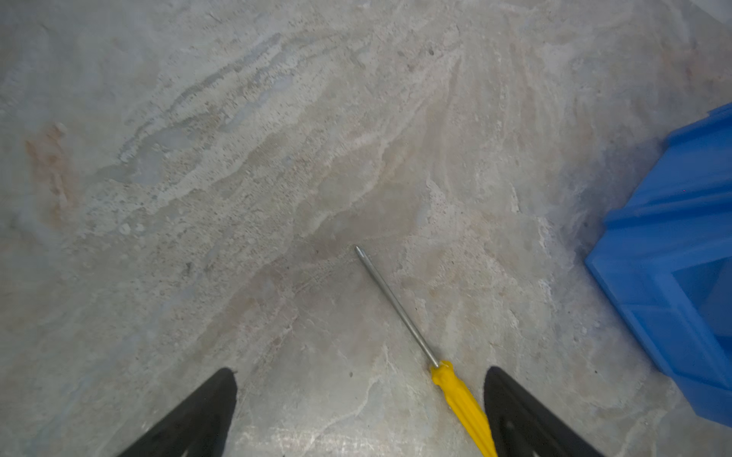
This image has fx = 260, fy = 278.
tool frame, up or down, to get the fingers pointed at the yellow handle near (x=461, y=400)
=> Move the gripper down.
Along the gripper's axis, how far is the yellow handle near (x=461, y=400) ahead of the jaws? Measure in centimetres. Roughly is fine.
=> It's 5 centimetres.
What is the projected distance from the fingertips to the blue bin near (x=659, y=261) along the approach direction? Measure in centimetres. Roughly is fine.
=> Still 8 centimetres.
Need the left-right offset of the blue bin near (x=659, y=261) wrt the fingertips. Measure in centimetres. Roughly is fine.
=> Around 20 centimetres to the right.
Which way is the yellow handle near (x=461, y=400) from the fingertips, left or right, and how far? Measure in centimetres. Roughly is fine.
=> 7 centimetres to the right, approximately.
